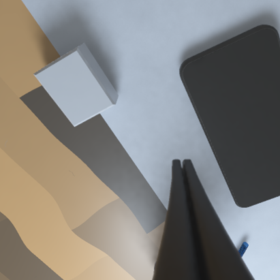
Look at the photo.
What's the depth of pixel (264,71) in this frame? Answer in cm. Reply in plain English.
Answer:
The distance between the lens and pixel (264,71) is 17.8 centimetres.
What's the depth of the phone at (249,115) in this frame? Answer in cm. Reply in plain English.
Answer:
The distance between the lens and the phone at (249,115) is 19.5 centimetres.
What's the depth of the block at (78,85) in this frame? Answer in cm. Reply in plain English.
Answer:
The distance between the lens and the block at (78,85) is 17.6 centimetres.
What's the depth of pixel (78,114) in this frame? Answer in cm. Reply in plain English.
Answer:
The distance between the lens and pixel (78,114) is 18.6 centimetres.
What's the depth of pixel (252,82) in this frame? Answer in cm. Reply in plain English.
Answer:
The distance between the lens and pixel (252,82) is 18.3 centimetres.
What's the depth of pixel (257,63) in this frame? Answer in cm. Reply in plain English.
Answer:
The distance between the lens and pixel (257,63) is 17.6 centimetres.
Work out whether pixel (244,52) or pixel (35,225) is the more distant one. Reply in plain English.
Answer:
Given pixel (244,52) and pixel (35,225), the farther one from the lens is pixel (35,225).
